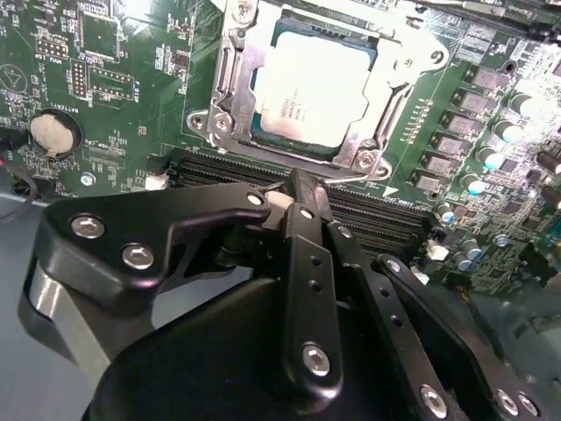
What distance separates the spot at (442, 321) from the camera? 99mm.
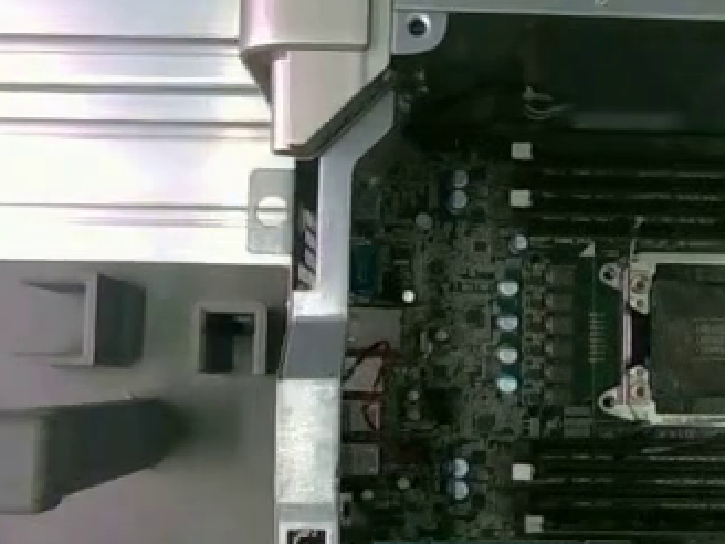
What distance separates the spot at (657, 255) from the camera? 376mm.
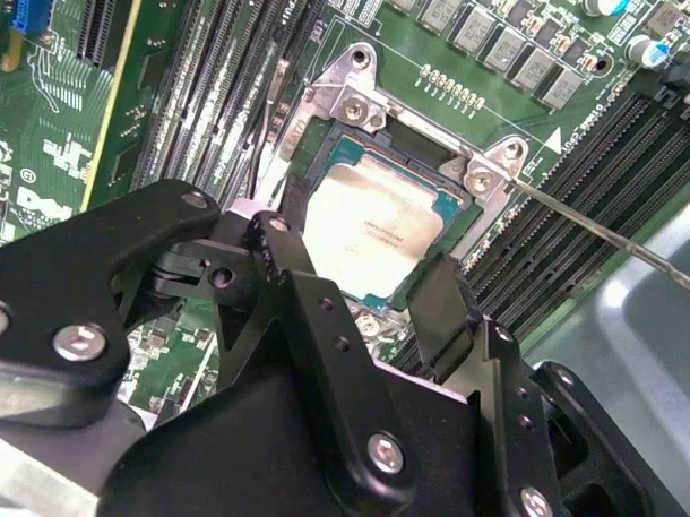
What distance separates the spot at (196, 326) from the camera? 189mm.
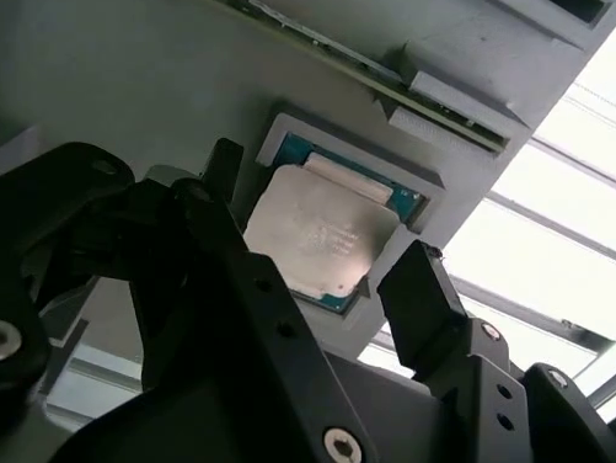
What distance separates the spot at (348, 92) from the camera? 148mm.
